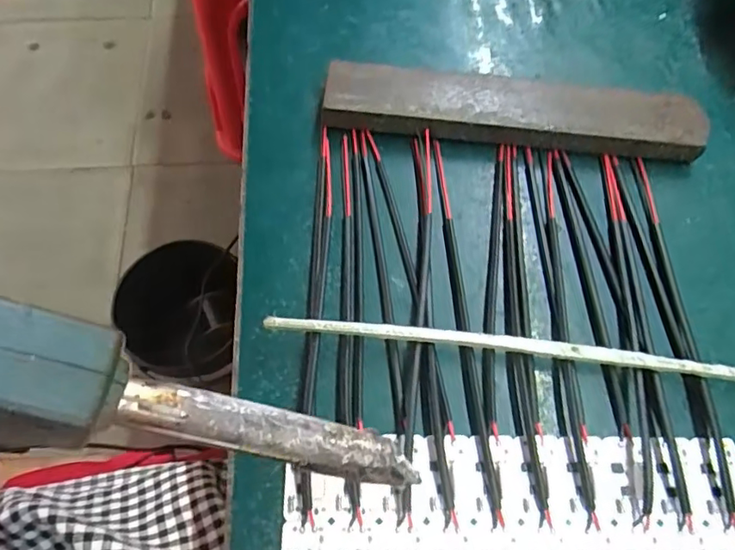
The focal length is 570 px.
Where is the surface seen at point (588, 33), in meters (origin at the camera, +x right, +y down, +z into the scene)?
(0.133, -0.146, 0.341)

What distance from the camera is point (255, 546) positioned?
0.770ft

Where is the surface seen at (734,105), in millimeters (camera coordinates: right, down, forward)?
(208, -96, 322)

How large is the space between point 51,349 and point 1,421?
0.062 feet

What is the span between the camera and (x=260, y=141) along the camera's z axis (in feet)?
1.012

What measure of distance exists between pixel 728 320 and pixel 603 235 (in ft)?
0.230

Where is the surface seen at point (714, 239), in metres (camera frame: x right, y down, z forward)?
(0.179, -0.018, 0.292)

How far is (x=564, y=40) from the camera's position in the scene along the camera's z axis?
338 mm

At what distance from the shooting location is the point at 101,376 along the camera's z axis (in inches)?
5.42

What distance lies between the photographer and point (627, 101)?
0.999 ft

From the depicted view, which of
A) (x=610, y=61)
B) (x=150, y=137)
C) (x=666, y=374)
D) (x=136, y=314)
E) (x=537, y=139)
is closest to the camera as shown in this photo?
(x=666, y=374)

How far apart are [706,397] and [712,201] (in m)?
0.107

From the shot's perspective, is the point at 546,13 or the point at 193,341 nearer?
the point at 546,13

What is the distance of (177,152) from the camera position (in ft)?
3.673

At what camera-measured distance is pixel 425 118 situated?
0.296m

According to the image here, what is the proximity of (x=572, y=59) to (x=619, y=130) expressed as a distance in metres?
0.065

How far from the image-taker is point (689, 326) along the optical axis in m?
0.273

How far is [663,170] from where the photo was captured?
1.004 ft

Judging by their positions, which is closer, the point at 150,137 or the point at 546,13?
the point at 546,13

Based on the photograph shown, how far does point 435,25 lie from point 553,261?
0.163 m

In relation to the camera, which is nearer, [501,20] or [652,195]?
[652,195]

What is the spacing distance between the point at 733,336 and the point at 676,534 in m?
0.098

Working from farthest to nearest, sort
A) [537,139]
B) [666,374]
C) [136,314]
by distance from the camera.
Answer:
[136,314]
[537,139]
[666,374]
